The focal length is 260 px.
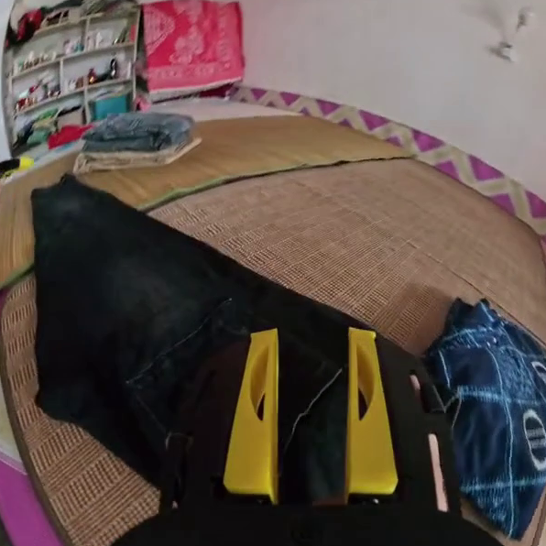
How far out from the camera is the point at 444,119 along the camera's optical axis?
5.776 feet

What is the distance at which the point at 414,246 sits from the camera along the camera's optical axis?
817mm

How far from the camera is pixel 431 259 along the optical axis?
0.774m

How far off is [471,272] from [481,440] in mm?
666

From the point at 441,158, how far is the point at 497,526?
253.7 cm

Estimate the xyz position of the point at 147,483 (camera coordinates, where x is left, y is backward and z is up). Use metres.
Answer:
(0.198, -0.272, -0.283)

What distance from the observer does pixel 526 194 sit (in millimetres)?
1447

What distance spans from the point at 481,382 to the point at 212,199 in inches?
36.34

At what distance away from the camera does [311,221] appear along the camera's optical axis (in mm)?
844

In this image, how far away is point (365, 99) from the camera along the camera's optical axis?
2.232 meters

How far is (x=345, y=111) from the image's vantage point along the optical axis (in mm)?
2434

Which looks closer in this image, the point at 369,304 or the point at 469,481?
the point at 469,481

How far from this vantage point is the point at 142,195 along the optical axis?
89.5 cm

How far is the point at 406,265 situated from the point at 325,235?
262mm

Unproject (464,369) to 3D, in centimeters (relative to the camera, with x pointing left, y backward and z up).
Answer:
(-35.5, -37.0, -16.5)

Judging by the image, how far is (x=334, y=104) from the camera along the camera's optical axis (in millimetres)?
2496

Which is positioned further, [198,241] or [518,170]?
[518,170]

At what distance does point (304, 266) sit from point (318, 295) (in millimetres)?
105

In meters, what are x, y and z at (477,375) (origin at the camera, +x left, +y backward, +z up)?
(-0.381, -0.358, -0.175)

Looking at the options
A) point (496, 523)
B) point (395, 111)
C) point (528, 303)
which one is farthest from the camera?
point (395, 111)

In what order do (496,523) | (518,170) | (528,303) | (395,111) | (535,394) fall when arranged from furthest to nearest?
(395,111), (518,170), (528,303), (535,394), (496,523)

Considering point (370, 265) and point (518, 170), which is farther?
point (518, 170)

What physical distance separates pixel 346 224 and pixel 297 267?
12.12 inches
